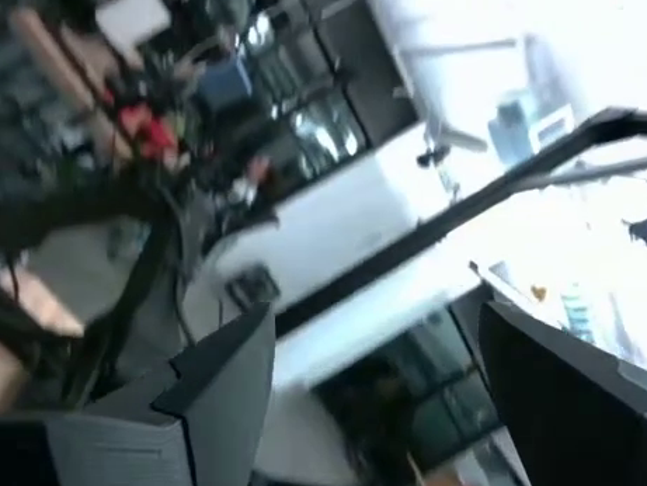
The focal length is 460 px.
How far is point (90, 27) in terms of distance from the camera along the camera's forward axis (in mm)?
2128

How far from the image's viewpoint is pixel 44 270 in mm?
2443

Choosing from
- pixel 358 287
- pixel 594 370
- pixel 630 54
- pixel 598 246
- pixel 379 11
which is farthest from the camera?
pixel 379 11

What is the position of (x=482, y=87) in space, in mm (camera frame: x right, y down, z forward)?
(1334, -1303, 3779)

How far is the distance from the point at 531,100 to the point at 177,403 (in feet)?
11.464

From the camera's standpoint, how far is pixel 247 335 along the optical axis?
8.5cm

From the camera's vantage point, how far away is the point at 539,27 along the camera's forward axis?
9.118ft

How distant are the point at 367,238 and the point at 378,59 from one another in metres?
1.913

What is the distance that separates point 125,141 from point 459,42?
2.941 meters

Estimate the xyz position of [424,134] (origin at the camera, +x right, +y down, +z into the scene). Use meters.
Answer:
(1.122, -1.204, 5.012)

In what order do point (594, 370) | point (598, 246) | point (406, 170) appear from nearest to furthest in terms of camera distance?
point (594, 370)
point (598, 246)
point (406, 170)

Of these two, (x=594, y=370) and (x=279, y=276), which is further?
(x=279, y=276)

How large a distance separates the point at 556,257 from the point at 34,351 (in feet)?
11.607

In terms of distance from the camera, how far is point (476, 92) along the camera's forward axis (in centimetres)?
389.1

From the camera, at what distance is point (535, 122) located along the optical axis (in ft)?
10.053

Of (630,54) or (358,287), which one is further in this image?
(630,54)

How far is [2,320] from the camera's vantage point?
68.4cm

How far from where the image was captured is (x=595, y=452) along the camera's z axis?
0.212 feet

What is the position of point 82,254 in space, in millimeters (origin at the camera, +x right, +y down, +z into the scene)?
(-1507, 75, 2870)

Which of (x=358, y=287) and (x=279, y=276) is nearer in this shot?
(x=358, y=287)

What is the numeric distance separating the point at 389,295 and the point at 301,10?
3126mm

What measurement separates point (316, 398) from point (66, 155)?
4.006 m

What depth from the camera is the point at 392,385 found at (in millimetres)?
5459
